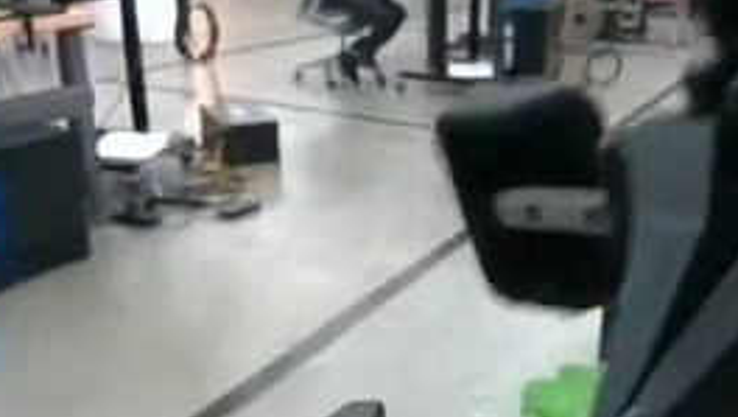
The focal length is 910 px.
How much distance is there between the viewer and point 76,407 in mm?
2654

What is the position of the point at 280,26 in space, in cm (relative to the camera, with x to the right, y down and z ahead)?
(-57.2, -123.6, 656.1)

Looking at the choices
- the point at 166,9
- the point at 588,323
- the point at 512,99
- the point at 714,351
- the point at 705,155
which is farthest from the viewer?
the point at 166,9

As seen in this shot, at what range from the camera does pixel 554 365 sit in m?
2.780

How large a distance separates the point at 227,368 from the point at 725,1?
2.753 meters

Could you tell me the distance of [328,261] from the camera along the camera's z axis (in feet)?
12.175

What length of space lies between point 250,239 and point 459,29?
321.2 cm

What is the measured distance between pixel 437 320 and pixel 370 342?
0.935 ft

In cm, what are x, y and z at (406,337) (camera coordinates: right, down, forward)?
(13.2, 43.0, 301.0)

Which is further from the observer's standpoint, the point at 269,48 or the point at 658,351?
the point at 269,48

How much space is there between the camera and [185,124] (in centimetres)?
508.7

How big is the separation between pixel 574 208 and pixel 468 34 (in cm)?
652.1

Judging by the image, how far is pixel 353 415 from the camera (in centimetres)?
9.9

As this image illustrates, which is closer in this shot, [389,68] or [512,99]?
[512,99]

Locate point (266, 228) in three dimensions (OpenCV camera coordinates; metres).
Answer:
(-0.430, 0.095, 4.100)

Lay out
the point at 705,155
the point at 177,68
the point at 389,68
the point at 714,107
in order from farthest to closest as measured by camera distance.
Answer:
the point at 389,68, the point at 177,68, the point at 714,107, the point at 705,155

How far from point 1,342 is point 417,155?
2.599 meters

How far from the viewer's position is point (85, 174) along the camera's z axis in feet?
12.250

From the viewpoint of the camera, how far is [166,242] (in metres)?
3.957

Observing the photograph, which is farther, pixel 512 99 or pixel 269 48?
pixel 269 48

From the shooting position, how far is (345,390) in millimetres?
2685

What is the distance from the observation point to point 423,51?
6634mm

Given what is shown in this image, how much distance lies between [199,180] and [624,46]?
127.55 inches
